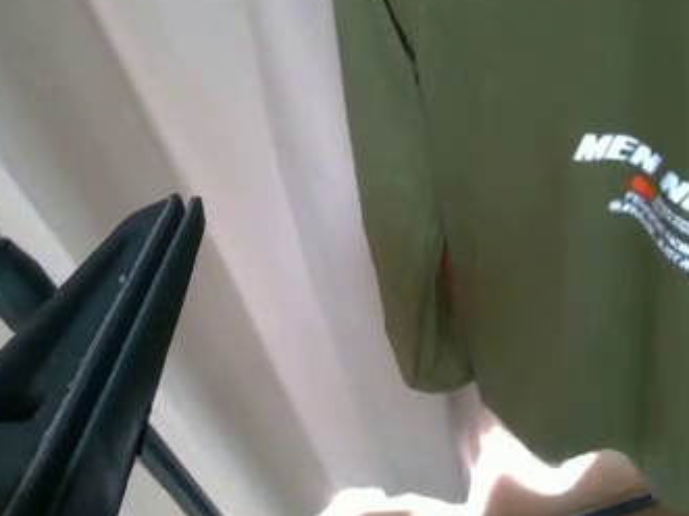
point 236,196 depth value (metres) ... 0.650
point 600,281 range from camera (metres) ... 0.505
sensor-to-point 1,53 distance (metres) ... 0.473
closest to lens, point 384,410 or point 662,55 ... point 662,55
